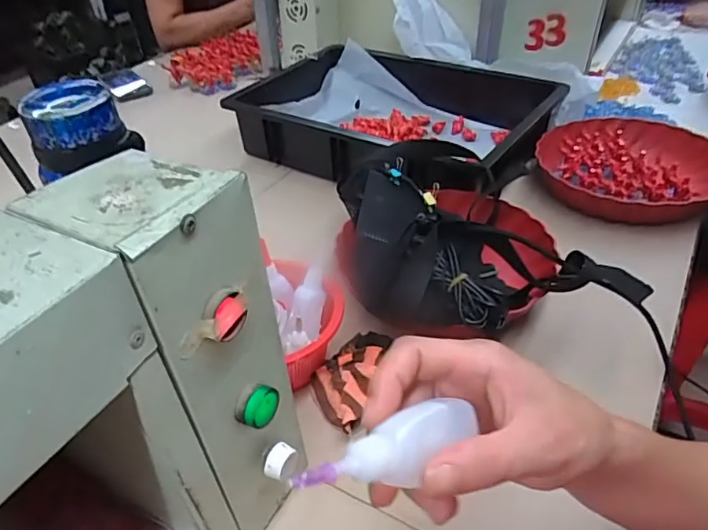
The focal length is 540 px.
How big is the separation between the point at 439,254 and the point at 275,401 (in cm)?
22.1

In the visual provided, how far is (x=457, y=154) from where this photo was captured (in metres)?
0.676

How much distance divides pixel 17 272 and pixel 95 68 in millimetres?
2544

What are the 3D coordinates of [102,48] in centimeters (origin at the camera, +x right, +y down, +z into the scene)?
(-113.8, -96.9, 252.2)

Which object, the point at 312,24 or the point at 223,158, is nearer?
the point at 223,158

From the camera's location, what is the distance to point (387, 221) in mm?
637

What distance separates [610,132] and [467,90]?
23.6 cm

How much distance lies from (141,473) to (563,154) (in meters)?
0.672

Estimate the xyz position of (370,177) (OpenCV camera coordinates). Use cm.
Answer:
(1.8, -9.9, 64.5)

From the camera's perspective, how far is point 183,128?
3.480ft

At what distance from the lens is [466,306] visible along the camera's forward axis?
476mm

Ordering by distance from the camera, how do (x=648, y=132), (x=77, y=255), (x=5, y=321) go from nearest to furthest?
1. (x=5, y=321)
2. (x=77, y=255)
3. (x=648, y=132)

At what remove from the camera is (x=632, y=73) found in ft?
3.626

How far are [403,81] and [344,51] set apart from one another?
0.126 m

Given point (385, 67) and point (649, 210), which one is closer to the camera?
point (649, 210)

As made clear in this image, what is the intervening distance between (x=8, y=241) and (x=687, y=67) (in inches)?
48.51

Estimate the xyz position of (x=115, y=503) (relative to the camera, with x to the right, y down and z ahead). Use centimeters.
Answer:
(-18.4, 18.4, 39.7)

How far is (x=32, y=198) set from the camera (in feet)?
0.867

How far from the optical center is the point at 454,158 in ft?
2.220

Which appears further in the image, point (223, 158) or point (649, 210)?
point (223, 158)

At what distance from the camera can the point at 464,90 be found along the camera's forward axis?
3.061ft

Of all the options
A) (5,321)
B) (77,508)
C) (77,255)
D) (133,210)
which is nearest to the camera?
(5,321)

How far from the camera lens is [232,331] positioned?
11.64 inches
